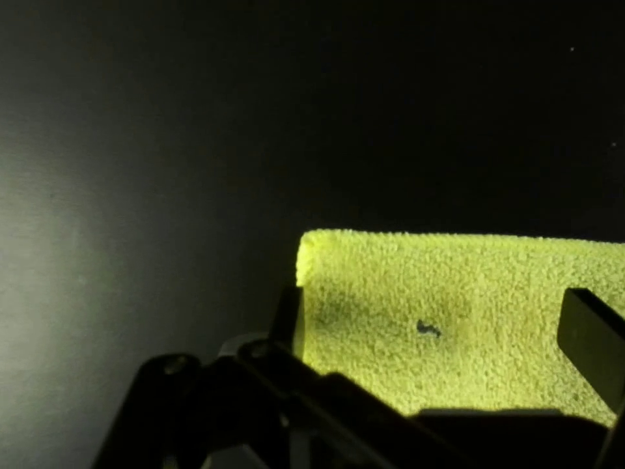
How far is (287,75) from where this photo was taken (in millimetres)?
163

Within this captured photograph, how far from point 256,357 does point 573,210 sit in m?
0.125

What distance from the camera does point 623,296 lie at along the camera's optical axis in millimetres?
162

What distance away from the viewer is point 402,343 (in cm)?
16.4

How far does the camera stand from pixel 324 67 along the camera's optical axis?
0.162m

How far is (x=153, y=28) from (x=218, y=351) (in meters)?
0.112

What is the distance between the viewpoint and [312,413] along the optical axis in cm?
8.7

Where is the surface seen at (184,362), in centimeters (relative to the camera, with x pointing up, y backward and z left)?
(-2.9, -10.9, 2.8)

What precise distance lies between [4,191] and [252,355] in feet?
0.370

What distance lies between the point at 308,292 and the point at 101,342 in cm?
7.5

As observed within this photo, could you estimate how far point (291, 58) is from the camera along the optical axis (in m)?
0.162

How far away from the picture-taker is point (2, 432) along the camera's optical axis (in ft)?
0.581

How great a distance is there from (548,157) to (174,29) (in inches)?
5.31

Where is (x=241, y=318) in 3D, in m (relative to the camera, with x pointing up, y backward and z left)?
(-0.030, -0.172, 0.025)

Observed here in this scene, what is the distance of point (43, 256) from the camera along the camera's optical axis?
0.558ft

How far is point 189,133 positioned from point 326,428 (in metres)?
0.114

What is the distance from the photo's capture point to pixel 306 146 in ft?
0.543

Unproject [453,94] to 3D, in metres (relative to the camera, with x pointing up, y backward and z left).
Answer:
(0.049, -0.162, -0.049)
